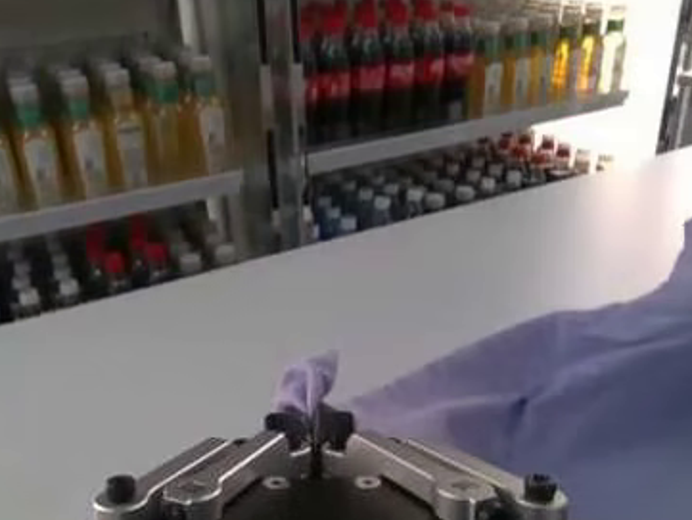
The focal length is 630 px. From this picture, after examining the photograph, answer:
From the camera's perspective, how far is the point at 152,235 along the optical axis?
1195mm

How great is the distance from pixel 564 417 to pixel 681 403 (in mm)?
77

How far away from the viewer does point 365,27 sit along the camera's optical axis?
119.6cm

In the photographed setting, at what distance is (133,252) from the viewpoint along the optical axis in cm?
111.6

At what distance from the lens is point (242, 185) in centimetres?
112.5

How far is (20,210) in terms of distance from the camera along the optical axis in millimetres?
960

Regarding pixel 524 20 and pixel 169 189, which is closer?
pixel 169 189

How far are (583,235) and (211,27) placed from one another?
0.762 metres

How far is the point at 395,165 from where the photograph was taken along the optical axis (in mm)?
1560

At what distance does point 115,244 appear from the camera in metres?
1.143

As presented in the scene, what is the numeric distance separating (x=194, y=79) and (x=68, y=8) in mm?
373

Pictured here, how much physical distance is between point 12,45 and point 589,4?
1263 millimetres

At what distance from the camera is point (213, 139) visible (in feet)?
3.572

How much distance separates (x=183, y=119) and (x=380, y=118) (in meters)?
0.397

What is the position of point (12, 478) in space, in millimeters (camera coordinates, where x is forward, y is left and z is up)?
(357, 201, -132)

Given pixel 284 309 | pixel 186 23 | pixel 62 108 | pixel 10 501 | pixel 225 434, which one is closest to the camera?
pixel 10 501

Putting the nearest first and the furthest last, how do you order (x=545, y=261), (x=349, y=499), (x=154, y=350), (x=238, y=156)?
(x=349, y=499), (x=154, y=350), (x=545, y=261), (x=238, y=156)

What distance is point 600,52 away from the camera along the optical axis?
1.494 m

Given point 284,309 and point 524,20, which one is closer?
point 284,309

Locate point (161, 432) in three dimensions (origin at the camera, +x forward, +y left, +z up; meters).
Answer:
(0.397, 0.119, -0.112)

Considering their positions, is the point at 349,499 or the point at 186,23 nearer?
the point at 349,499

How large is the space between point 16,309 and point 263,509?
998 millimetres

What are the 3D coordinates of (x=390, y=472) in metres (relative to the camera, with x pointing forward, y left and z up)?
(0.190, -0.013, -0.063)
